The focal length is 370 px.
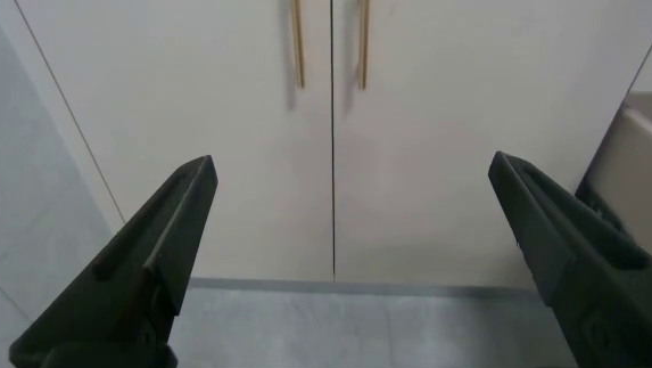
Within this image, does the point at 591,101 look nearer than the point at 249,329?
Yes

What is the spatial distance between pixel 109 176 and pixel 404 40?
21.40 inches

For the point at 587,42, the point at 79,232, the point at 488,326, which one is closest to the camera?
the point at 587,42

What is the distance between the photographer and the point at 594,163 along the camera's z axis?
598 mm

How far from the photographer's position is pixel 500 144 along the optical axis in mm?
576

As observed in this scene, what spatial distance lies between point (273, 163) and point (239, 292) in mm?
459

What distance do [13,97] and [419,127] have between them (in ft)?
1.931

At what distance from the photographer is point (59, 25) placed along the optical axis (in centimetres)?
48.5

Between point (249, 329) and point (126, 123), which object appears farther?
point (249, 329)

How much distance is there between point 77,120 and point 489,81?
630 mm

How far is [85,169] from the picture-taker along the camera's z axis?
638mm

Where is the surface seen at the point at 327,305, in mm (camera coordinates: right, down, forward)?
(3, 300, 904)

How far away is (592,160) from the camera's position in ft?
1.917

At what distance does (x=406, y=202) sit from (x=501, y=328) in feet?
1.437

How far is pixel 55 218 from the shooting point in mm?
590

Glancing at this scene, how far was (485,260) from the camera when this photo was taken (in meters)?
0.760

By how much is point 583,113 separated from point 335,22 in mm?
392

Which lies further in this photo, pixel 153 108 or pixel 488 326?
pixel 488 326

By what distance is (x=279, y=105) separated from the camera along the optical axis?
0.553m

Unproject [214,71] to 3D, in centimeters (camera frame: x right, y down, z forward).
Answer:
(-15.9, -16.1, 52.1)

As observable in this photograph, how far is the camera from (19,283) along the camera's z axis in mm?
527

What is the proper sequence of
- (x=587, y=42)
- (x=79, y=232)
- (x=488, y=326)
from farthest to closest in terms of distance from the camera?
1. (x=488, y=326)
2. (x=79, y=232)
3. (x=587, y=42)

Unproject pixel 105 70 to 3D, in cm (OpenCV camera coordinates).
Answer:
(-31.8, -16.4, 52.3)
